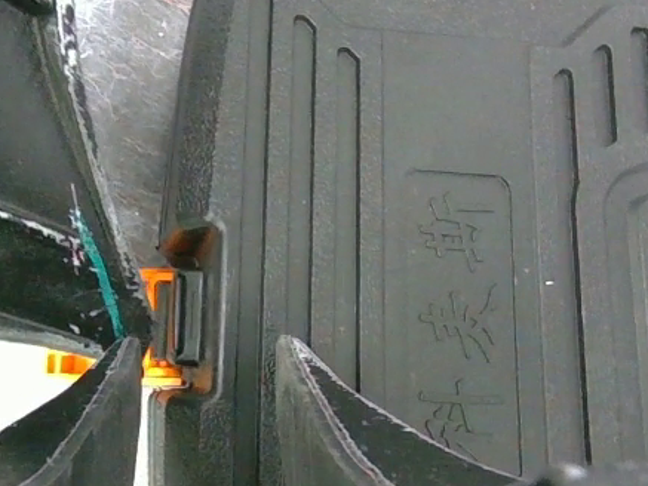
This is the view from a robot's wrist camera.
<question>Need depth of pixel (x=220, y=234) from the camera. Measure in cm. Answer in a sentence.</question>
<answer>Pixel (x=220, y=234) has a depth from the camera of 15.8 cm.</answer>
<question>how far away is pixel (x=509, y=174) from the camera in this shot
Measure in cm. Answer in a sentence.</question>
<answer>From the viewpoint of this photo, pixel (x=509, y=174) is 18.4 cm away.</answer>
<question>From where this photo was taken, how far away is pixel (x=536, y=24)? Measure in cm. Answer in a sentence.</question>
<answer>Pixel (x=536, y=24) is at a depth of 19.8 cm.</answer>
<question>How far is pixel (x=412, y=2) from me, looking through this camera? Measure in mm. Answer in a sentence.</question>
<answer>From where the picture was taken, pixel (x=412, y=2) is about 190 mm away.</answer>
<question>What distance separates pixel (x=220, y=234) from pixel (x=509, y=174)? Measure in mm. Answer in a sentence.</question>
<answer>The 3D distance between pixel (x=220, y=234) and pixel (x=509, y=174) comes to 81 mm.</answer>
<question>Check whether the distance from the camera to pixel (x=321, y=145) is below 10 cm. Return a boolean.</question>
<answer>false</answer>
